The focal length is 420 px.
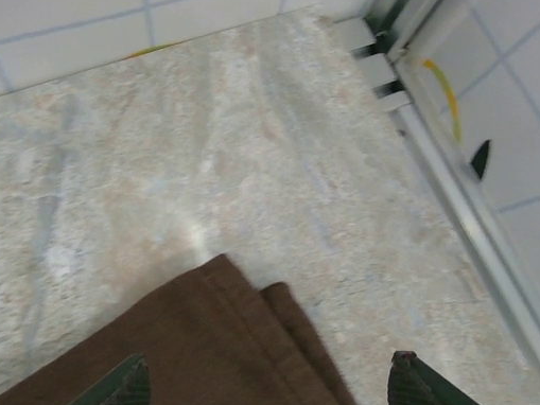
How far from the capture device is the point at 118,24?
200mm

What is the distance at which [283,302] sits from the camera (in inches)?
7.79

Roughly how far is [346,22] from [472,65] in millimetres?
86

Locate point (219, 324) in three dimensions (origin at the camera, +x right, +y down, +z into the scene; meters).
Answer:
(-0.023, 0.056, 0.186)

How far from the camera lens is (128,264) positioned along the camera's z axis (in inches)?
7.54

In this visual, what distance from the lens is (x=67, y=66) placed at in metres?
0.209

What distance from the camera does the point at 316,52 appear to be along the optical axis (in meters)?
0.248

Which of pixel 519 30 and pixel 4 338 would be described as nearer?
pixel 4 338

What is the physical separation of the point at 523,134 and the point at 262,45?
0.166m

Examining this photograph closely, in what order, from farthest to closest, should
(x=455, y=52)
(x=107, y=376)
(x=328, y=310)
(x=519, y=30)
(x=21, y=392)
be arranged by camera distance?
(x=455, y=52) > (x=519, y=30) > (x=328, y=310) > (x=21, y=392) > (x=107, y=376)

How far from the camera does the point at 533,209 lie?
268mm

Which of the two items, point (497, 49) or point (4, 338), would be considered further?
point (497, 49)

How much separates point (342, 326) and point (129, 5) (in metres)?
0.181

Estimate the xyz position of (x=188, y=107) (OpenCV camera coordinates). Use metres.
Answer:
(-0.043, -0.050, 0.221)

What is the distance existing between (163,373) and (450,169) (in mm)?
218

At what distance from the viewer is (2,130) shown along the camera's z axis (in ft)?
0.651

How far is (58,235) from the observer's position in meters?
0.189
